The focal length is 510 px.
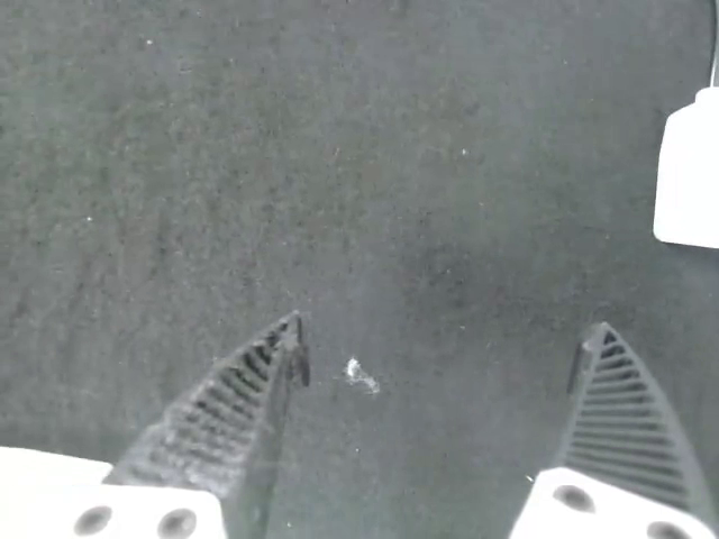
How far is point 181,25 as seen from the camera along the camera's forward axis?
193mm

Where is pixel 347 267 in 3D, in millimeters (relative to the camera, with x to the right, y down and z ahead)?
(-2, 2, 187)

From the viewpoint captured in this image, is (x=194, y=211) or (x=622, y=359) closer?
(x=622, y=359)

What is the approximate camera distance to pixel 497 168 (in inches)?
7.57

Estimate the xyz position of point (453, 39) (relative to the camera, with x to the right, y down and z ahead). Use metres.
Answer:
(0.038, -0.086, 0.197)

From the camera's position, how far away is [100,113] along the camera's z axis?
18.9 centimetres

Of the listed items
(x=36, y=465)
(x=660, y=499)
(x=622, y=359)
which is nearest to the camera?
(x=660, y=499)

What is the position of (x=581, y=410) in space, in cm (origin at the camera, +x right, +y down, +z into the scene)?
(4.1, 2.7, 9.2)

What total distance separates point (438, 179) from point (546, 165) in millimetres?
41

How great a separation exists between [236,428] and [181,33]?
0.527ft

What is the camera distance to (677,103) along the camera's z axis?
198 millimetres

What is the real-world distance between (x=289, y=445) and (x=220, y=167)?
0.338 ft

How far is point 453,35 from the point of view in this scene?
7.76 inches

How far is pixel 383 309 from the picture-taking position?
0.186m

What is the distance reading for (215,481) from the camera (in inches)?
3.14

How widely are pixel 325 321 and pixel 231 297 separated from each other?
3.5 centimetres

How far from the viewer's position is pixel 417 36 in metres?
0.196

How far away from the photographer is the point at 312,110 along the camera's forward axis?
192mm

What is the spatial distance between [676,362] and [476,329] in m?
0.075

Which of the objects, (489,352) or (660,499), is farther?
(489,352)

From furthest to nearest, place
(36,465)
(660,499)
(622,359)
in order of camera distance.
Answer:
(36,465) > (622,359) > (660,499)

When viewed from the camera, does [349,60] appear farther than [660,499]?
Yes

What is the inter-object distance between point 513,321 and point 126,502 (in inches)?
5.77
